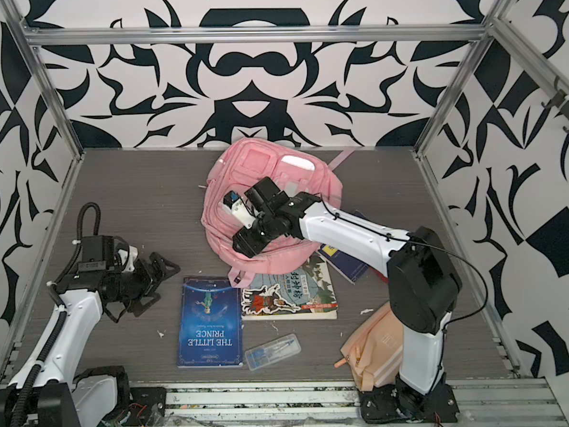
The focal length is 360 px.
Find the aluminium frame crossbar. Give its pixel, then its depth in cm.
(30, 35), 95.0 cm
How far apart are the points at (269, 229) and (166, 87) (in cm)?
59.7
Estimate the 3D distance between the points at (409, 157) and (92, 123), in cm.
108.3
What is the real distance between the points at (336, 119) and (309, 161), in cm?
19.4
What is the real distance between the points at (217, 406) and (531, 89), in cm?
98.9
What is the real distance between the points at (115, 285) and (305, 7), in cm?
80.1
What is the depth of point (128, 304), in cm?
76.6
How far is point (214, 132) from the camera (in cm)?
123.7
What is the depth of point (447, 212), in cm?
114.5
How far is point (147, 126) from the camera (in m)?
1.21
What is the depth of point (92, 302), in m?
0.57
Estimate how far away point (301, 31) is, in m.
0.98
